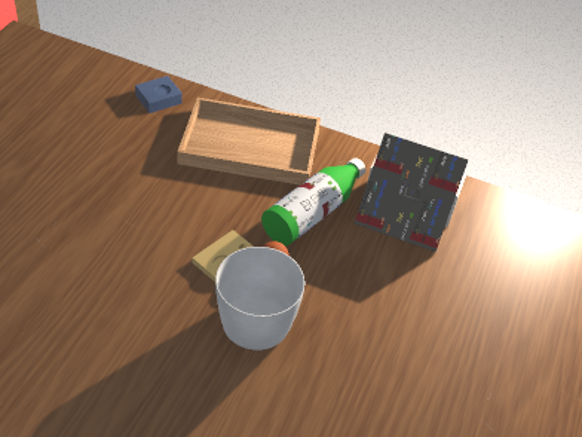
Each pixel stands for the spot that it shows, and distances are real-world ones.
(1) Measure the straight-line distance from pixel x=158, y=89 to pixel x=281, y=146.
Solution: 9 inches
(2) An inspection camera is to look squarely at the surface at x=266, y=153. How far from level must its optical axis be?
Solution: 90°
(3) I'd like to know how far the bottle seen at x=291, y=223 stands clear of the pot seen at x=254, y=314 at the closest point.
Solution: 3 inches
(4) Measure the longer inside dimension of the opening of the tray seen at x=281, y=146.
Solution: 8 inches
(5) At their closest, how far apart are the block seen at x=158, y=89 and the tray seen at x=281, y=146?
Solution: 1 inch
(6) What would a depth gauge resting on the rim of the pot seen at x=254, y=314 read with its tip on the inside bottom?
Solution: 3 inches
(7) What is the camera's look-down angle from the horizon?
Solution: 46°
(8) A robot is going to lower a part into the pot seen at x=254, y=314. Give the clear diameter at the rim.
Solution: 4 inches
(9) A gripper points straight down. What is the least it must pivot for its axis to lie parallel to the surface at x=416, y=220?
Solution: 41°
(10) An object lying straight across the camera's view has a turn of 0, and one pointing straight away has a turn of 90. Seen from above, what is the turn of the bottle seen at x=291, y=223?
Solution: 48°
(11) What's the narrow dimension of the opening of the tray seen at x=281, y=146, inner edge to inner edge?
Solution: 5 inches
